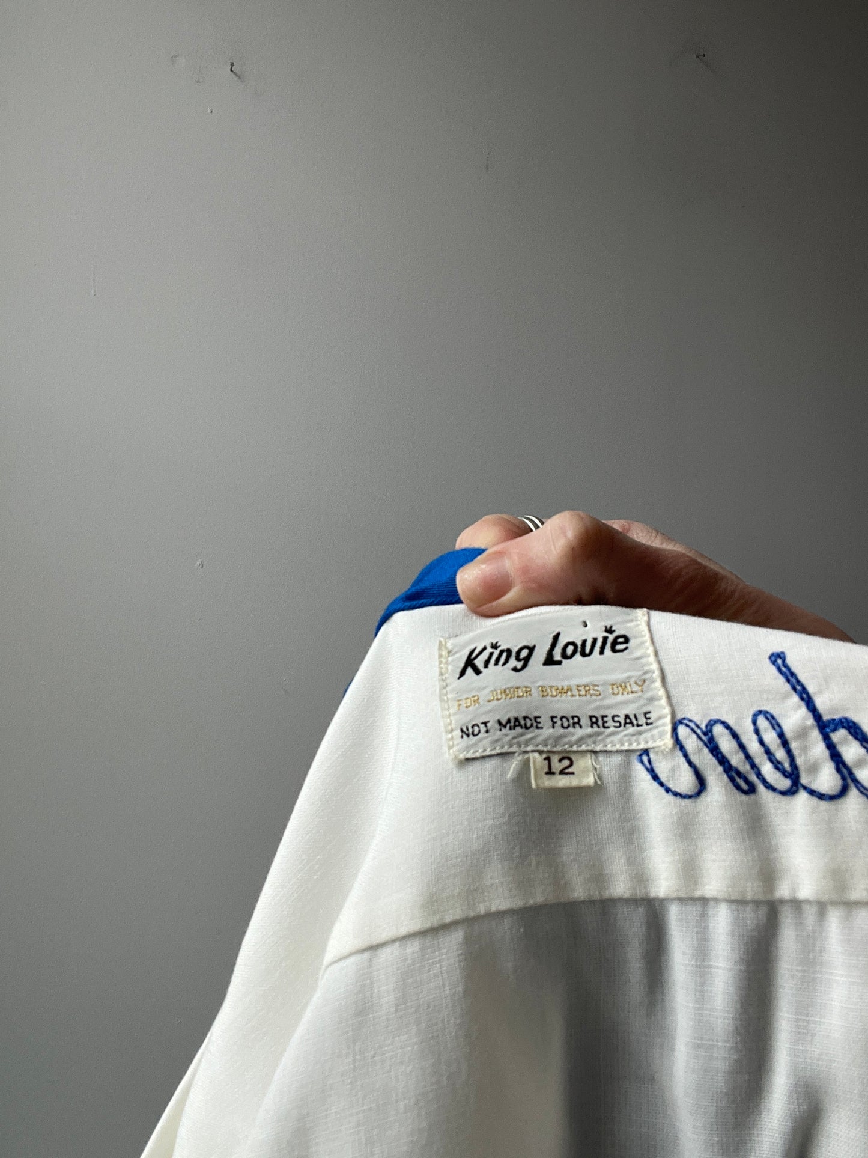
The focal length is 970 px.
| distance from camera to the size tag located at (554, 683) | 25 centimetres |
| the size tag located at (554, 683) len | 6 centimetres |
